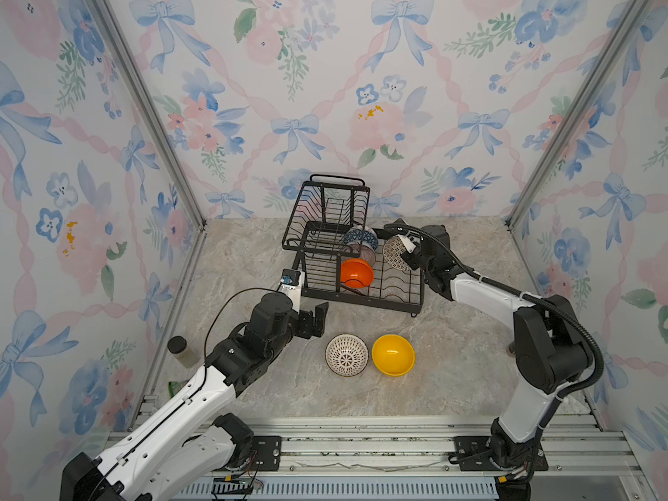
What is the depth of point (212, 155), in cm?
105.3
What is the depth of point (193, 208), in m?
1.18
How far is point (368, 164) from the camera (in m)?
1.08
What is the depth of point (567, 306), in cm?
51.5
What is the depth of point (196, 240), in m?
1.23
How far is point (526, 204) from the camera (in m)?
1.17
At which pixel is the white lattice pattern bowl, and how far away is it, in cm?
(346, 352), 89.6 cm
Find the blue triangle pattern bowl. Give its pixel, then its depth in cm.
(362, 234), 111.2 cm
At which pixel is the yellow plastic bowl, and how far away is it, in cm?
(393, 355), 86.9 cm
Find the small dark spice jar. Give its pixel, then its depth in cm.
(176, 344), 82.3 cm
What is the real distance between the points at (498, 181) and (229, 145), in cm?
90.9
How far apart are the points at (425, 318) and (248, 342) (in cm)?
58.7
